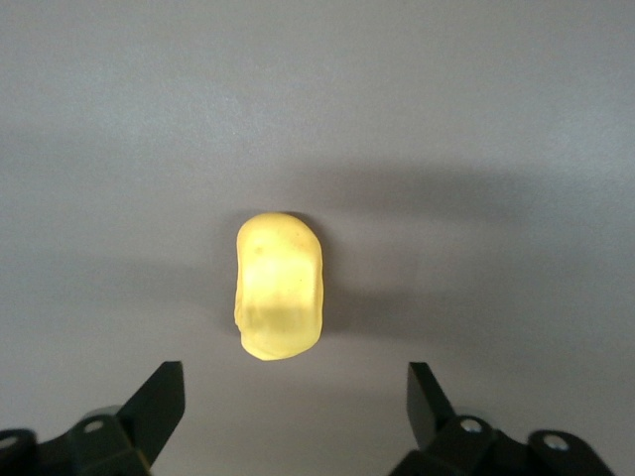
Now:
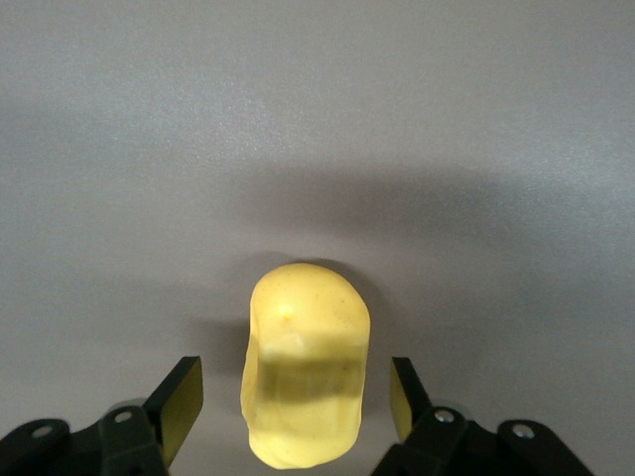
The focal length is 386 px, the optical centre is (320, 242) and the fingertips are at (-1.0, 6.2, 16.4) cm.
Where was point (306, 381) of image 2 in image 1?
[276, 292]
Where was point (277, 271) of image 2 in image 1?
[253, 217]
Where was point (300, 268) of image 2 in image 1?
[268, 215]
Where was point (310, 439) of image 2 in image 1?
[281, 332]
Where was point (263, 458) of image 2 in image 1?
[251, 351]
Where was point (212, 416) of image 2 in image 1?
[212, 336]
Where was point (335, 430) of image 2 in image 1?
[300, 325]
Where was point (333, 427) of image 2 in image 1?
[298, 323]
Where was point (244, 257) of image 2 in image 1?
[231, 214]
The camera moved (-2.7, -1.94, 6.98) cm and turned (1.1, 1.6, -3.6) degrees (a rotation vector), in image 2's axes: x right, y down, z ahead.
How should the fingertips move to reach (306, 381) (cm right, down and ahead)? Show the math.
Match in image 1: (276, 292)
Lens distortion: small
Corrected for the turn = (276, 292) rotated by (-1.1, -1.6, 3.6) degrees = (262, 297)
Shift in y = 297 - 381 = -84 px
Pixels from centre = 297 - 242 = 55 px
Depth = (focal length * move down - pixels from centre * move ahead) / shift = (386 * (-1.94) - 55 * 6.98) / (-84) = (-748.84 - 383.9) / (-84) = -1132.74 / (-84) = 13.5 cm
Right of the camera = (x - centre x) * depth / focal length = (306 - 320) * 13.5 / 386 = -0.5 cm
Down from the camera = (y - centre y) * depth / focal length = (381 - 242) * 13.5 / 386 = 4.9 cm
From the fingertips = (right, down, depth) - fingertips = (-0.5, 4.9, 13.5) - (-1.0, 6.2, 16.4) = (0.5, -1.3, -2.9) cm
Would closing now pinch that exact spot? maybe
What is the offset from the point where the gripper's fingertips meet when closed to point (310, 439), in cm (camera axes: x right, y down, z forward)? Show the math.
Match in image 1: (281, 332)
Lens distortion: small
Corrected for the turn = (281, 332) rotated by (-1.1, -1.6, 3.6) degrees = (264, 337)
Shift in y = 337 - 439 = -102 px
Pixels from centre = 337 - 242 = 95 px
Depth = (focal length * move down - pixels from centre * move ahead) / shift = (386 * (-1.94) - 95 * 6.98) / (-102) = (-748.84 - 663.1) / (-102) = -1411.94 / (-102) = 13.8 cm
Right of the camera = (x - centre x) * depth / focal length = (310 - 320) * 13.8 / 386 = -0.4 cm
Down from the camera = (y - centre y) * depth / focal length = (439 - 242) * 13.8 / 386 = 7.0 cm
From the fingertips = (right, down, depth) - fingertips = (-0.4, 7.0, 13.8) - (-1.0, 6.2, 16.4) = (0.6, 0.8, -2.6) cm
Would closing now pinch that exact spot? maybe
